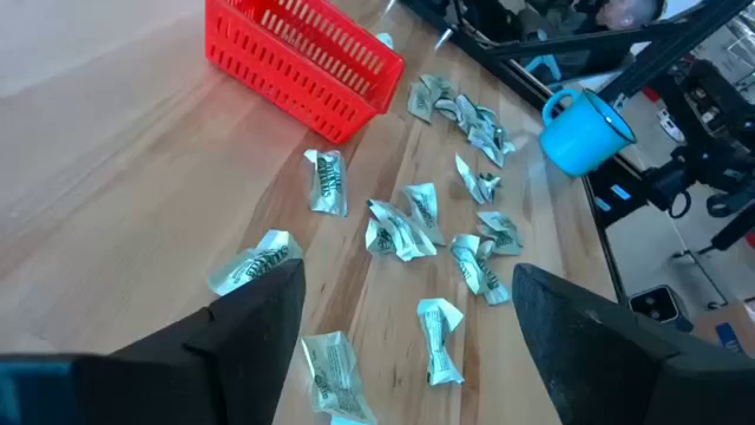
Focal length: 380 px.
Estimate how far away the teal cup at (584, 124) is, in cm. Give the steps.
Physical size ≈ 12.6 cm
Edges: (545, 151), (611, 107)
Size in pixels = √((611 − 545)² + (151 − 107)²) = 79 px
Distance from the camera = focal length × physical size / size in pixels = 380 × 12.6 / 79 = 60.6 cm
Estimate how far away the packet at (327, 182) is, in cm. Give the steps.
Physical size ≈ 2.5 cm
Edges: (312, 183), (345, 182)
Size in pixels = √((345 − 312)² + (183 − 182)²) = 33 px
Distance from the camera = focal length × physical size / size in pixels = 380 × 2.5 / 33 = 28.8 cm
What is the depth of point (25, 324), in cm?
15.4
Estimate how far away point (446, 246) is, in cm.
33.5
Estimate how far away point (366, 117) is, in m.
0.293
